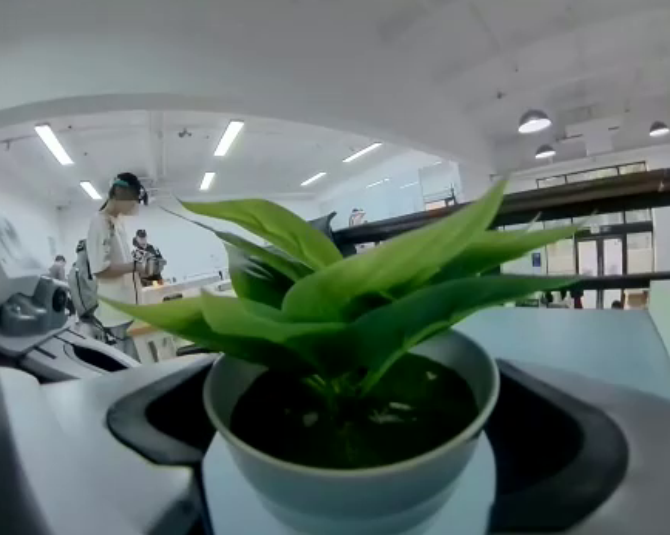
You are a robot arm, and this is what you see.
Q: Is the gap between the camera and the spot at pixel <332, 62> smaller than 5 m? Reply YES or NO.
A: YES.
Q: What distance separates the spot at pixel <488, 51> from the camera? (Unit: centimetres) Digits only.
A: 240.8
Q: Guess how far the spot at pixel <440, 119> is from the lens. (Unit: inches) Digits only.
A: 145.4
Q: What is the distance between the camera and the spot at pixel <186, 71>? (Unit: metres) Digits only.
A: 1.236
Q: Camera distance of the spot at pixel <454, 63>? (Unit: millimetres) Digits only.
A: 2829
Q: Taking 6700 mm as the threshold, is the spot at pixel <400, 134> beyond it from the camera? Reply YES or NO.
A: NO.
